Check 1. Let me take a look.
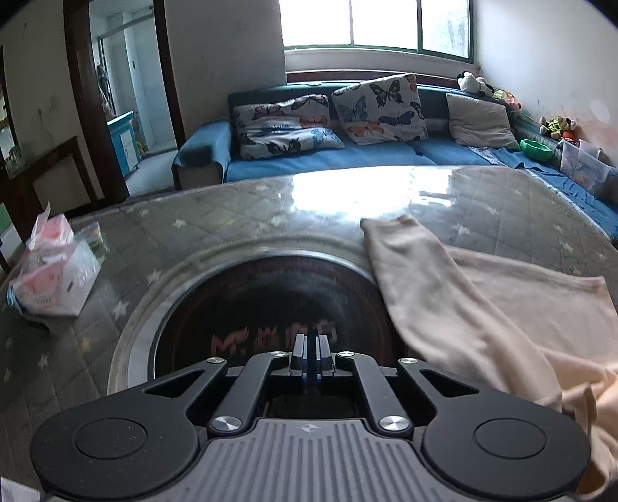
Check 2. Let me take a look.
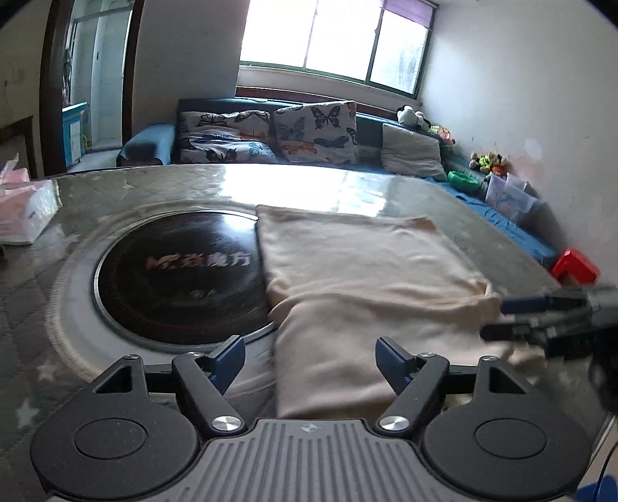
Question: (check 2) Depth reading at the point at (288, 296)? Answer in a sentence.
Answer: That's 0.244 meters.

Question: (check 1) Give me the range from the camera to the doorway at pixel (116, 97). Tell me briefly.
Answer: Roughly 2.587 meters.

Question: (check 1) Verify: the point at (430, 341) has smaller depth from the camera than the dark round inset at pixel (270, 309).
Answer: yes

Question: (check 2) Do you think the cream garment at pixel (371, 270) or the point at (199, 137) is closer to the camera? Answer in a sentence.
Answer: The closer one is the cream garment at pixel (371, 270).

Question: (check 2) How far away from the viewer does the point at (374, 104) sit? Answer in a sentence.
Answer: The point at (374, 104) sits about 2.521 meters away.

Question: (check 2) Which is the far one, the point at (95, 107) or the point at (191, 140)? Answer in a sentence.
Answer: The point at (95, 107) is deeper.

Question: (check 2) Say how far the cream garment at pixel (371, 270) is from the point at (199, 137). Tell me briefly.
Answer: Roughly 1.613 meters.

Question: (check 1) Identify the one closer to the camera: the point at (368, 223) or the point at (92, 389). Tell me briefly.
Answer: Looks like the point at (92, 389).

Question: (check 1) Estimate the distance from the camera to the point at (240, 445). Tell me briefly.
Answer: Approximately 0.055 meters.

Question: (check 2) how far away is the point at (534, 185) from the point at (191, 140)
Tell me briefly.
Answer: Estimated: 2.394 meters.

